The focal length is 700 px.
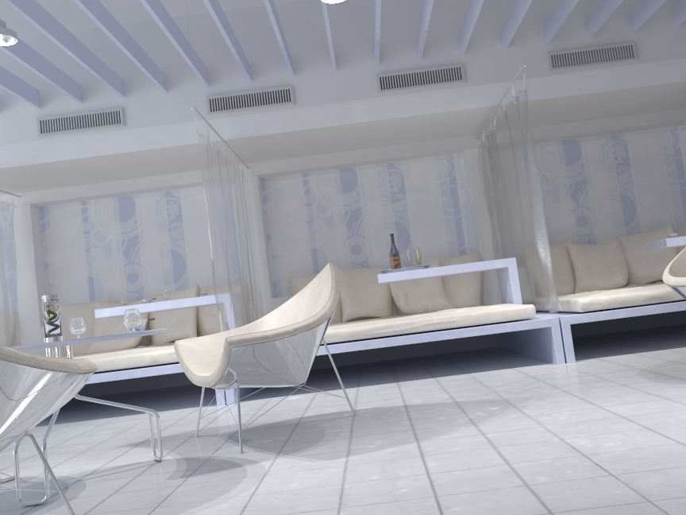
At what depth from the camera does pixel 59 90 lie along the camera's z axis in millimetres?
5820

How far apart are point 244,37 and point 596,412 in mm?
4272

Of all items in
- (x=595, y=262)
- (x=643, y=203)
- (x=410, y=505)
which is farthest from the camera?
(x=643, y=203)

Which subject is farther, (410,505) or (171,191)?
(171,191)

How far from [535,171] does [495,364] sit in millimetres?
1388

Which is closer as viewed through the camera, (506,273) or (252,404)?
(252,404)

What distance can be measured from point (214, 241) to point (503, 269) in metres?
2.28

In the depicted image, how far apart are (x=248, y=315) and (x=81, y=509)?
3.66 metres

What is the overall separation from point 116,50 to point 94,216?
1.82m

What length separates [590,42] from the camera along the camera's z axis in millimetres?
5667

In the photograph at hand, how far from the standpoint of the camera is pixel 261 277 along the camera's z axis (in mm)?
6656

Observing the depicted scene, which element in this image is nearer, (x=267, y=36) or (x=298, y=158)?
(x=267, y=36)

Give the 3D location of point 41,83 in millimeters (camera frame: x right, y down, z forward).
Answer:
(-2483, -1431, 5830)

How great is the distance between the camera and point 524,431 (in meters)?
2.56

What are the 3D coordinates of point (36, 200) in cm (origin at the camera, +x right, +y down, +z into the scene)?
(-294, -54, 679)

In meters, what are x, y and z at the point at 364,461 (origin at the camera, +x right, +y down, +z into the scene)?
(0.07, 0.70, 2.42)

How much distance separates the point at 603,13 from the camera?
17.3 ft

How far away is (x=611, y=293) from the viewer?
4702mm

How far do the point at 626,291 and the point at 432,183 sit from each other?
2556 mm

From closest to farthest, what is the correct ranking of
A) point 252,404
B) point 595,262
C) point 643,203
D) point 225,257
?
point 252,404, point 225,257, point 595,262, point 643,203

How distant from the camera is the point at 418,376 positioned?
486 cm

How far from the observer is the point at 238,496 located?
216 centimetres

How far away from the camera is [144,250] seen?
6922 mm
